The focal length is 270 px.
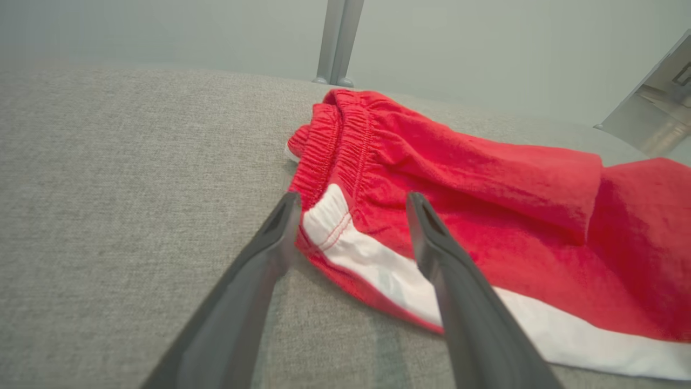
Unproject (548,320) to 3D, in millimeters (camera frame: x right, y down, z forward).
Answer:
(103, 68, 130)

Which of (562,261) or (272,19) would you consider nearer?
(562,261)

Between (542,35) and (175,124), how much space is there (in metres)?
0.83

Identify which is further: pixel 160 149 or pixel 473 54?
pixel 473 54

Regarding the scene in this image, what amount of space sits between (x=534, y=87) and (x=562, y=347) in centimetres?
84.6

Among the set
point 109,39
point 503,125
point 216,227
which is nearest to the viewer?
point 216,227

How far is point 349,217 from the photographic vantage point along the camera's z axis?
129 mm

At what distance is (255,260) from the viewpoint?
7.4cm

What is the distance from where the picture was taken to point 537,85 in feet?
2.44

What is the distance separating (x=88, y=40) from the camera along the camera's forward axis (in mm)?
451

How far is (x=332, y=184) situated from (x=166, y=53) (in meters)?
0.56

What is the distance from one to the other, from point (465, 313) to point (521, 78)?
2.829 ft

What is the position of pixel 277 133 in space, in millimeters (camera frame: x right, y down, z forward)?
(-51, -39, 197)

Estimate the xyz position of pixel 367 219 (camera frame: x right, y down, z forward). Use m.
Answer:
(0.012, 0.017, 0.140)

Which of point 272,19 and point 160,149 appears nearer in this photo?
point 160,149

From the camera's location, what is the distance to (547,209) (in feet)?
0.49

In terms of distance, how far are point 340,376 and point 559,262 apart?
14.4 centimetres

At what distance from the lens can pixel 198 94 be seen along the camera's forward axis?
0.21 metres

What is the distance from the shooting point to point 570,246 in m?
0.16

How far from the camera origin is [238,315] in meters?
0.06

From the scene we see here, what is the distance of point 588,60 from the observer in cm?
72.2

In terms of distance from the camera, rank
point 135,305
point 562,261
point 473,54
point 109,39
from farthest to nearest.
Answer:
point 473,54 > point 109,39 > point 562,261 > point 135,305

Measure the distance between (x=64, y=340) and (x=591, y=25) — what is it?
40.78 inches
